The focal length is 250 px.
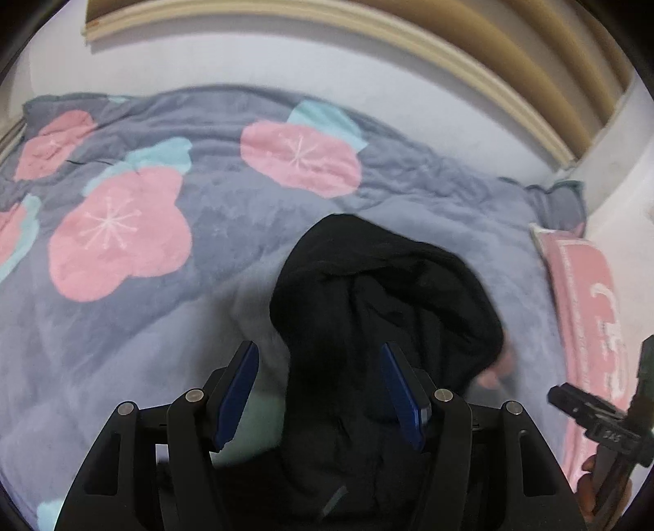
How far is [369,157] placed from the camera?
1.364 feet

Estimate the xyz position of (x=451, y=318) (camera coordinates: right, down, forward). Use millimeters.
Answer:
(152, 46, 264)

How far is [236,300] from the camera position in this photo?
0.838 ft

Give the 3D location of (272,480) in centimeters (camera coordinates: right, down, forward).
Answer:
(-4.2, 17.5, 16.4)

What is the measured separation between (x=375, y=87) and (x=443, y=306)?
0.451 metres

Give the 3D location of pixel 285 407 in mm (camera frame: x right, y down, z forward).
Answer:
(-34, 123, 217)

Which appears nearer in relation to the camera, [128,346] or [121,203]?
[128,346]

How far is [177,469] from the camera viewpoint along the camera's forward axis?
0.134 feet

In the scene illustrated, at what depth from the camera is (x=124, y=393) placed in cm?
17.0

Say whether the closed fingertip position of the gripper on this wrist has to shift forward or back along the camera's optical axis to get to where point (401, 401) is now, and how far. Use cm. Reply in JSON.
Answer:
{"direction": "back", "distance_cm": 4.9}

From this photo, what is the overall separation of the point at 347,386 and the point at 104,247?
0.313 meters

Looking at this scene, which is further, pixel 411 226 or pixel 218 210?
pixel 411 226

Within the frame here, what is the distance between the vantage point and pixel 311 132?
1.301 feet

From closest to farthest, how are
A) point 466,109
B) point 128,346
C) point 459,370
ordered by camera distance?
point 128,346
point 459,370
point 466,109

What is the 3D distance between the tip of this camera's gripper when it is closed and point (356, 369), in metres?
0.106

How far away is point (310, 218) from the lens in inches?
13.06

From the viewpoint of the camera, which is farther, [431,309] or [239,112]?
[239,112]

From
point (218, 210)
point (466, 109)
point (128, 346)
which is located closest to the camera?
point (128, 346)

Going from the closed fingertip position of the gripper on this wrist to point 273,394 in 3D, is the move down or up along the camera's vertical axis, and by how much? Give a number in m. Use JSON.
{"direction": "down", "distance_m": 0.076}

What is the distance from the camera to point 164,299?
228mm

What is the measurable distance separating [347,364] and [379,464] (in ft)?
0.363

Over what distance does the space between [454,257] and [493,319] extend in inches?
3.96

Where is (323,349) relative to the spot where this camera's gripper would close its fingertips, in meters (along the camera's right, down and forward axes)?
(0.002, 0.028, 0.088)

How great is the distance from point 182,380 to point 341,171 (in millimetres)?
370

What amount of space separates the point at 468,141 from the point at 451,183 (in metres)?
0.174

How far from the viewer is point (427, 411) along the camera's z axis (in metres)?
0.067

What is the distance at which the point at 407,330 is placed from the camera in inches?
10.43
